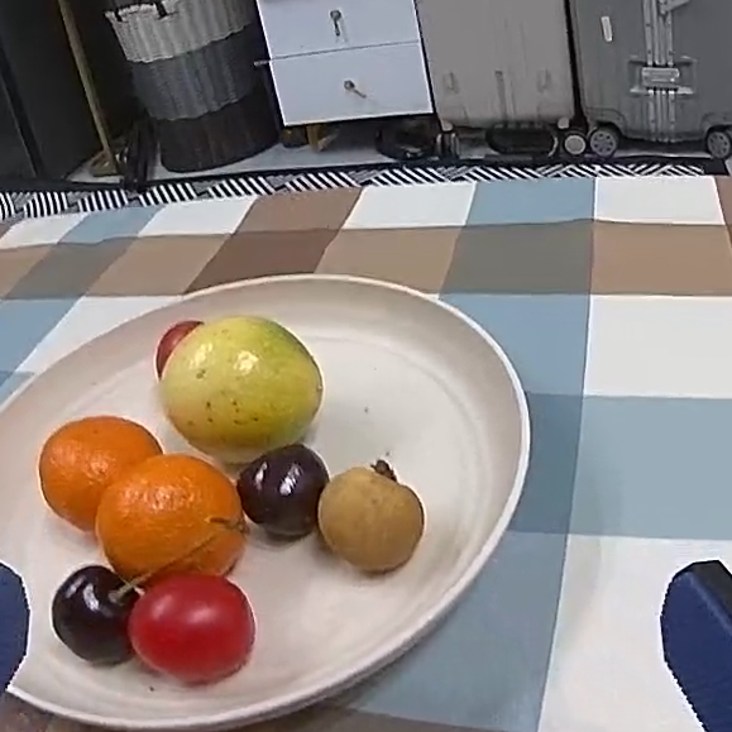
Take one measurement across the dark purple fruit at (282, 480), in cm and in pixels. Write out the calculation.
Physical size: about 2.9 cm
Endpoints: (268, 533), (292, 445)
Apparent size = sqrt((292 - 268)^2 + (533 - 445)^2) = 91 px
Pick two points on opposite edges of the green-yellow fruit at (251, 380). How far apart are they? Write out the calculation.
Physical size: about 5.2 cm
Endpoints: (168, 415), (312, 356)
Apparent size = sqrt((312 - 168)^2 + (415 - 356)^2) = 156 px
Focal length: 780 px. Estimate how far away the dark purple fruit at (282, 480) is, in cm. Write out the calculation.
Depth = focal length * physical size / apparent size = 780 * 2.9 / 91 = 24.9 cm
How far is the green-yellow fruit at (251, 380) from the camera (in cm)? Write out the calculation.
Depth = focal length * physical size / apparent size = 780 * 5.2 / 156 = 26.0 cm
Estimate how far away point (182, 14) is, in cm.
174.7
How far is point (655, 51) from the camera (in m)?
1.406
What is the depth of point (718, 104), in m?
1.427
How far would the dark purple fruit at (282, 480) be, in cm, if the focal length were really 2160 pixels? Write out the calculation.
Depth = focal length * physical size / apparent size = 2160 * 2.9 / 91 = 68.8 cm
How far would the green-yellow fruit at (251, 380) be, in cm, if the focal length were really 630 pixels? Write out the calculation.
Depth = focal length * physical size / apparent size = 630 * 5.2 / 156 = 21.0 cm
